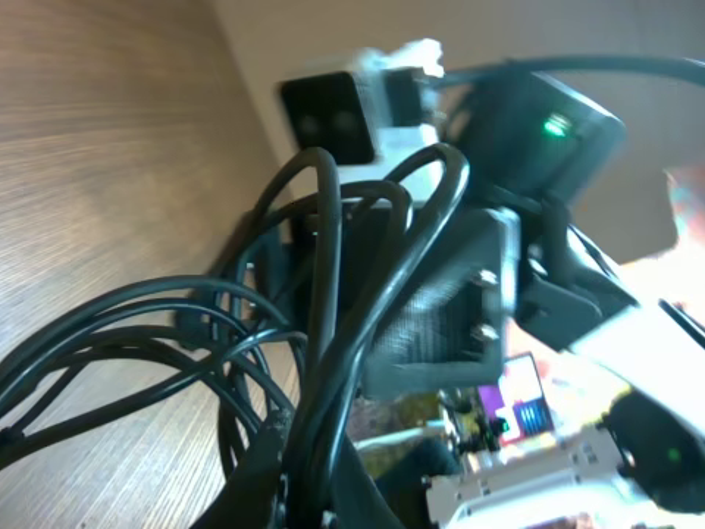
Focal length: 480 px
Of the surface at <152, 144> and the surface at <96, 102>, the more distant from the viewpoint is the surface at <152, 144>.
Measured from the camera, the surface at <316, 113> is 8 inches away.
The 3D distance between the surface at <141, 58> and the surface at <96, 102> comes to 5 inches.
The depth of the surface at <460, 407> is 98 inches.
